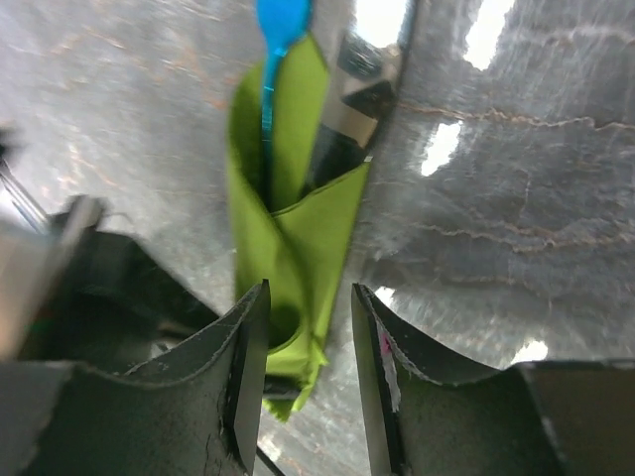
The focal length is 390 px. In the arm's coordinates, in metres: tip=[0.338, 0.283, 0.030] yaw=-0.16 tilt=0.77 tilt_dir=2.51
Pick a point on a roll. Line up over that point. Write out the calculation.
Roll: at (298, 238)
Going straight down, the gripper lands at: (327, 280)
Gap right in the image ≈ -0.010 m
Gap up in the image ≈ 0.019 m
Image right, in the arm's axes = (cos(yaw), sin(yaw)) = (cos(-0.16), sin(-0.16)) = (0.987, -0.159)
Image up, in the arm's axes = (-sin(yaw), cos(yaw)) = (0.159, 0.987)
Move = gap right × image right + gap up × image up = -0.010 × (0.987, -0.159) + 0.019 × (0.159, 0.987) = (-0.007, 0.020) m
Target = tip + move = (0.338, 0.283) + (-0.007, 0.020) = (0.331, 0.303) m
Length of the move = √((-0.007)² + 0.020²) = 0.021 m
Lined up before moving (within 0.02 m)? 0.021 ≥ 0.02, so no
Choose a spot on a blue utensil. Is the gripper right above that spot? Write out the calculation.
Blue utensil: at (279, 30)
Going straight down, the gripper lands at: (327, 280)
Gap right in the image ≈ -0.022 m
Gap up in the image ≈ 0.089 m
Image right, in the arm's axes = (cos(yaw), sin(yaw)) = (cos(-0.16), sin(-0.16)) = (0.987, -0.159)
Image up, in the arm's axes = (-sin(yaw), cos(yaw)) = (0.159, 0.987)
Move = gap right × image right + gap up × image up = -0.022 × (0.987, -0.159) + 0.089 × (0.159, 0.987) = (-0.008, 0.091) m
Target = tip + move = (0.338, 0.283) + (-0.008, 0.091) = (0.330, 0.374) m
Length of the move = √((-0.008)² + 0.091²) = 0.091 m
Lined up (within 0.02 m)? 0.091 ≥ 0.02, so no
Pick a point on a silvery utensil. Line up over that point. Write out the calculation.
Silvery utensil: at (363, 74)
Going straight down, the gripper lands at: (327, 280)
Gap right in the image ≈ 0.008 m
Gap up in the image ≈ 0.077 m
Image right, in the arm's axes = (cos(yaw), sin(yaw)) = (cos(-0.16), sin(-0.16)) = (0.987, -0.159)
Image up, in the arm's axes = (-sin(yaw), cos(yaw)) = (0.159, 0.987)
Move = gap right × image right + gap up × image up = 0.008 × (0.987, -0.159) + 0.077 × (0.159, 0.987) = (0.020, 0.075) m
Target = tip + move = (0.338, 0.283) + (0.020, 0.075) = (0.358, 0.358) m
Length of the move = √(0.020² + 0.075²) = 0.078 m
Lined up before moving (within 0.02 m)? 0.078 ≥ 0.02, so no
